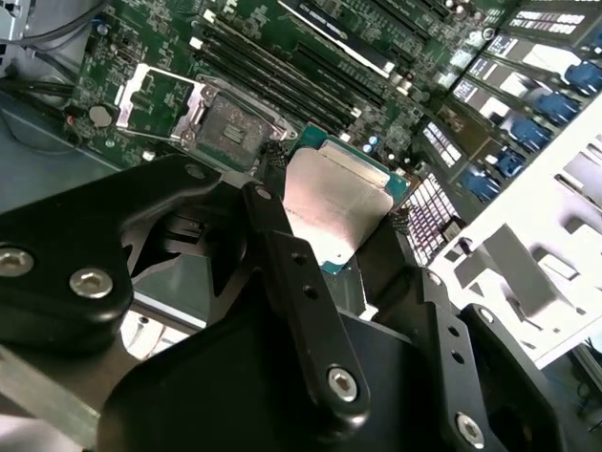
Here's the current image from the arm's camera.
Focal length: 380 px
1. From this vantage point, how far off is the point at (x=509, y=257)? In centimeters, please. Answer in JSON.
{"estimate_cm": 35.7}
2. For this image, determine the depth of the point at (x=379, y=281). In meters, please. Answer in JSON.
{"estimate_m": 0.135}
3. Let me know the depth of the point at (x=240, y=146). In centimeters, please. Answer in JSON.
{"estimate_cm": 36.2}
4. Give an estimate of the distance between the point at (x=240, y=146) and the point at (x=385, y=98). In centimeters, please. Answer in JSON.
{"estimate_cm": 14.1}
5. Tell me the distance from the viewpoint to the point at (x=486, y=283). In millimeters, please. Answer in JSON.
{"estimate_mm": 459}
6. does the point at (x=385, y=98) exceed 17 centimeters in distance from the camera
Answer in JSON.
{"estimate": true}
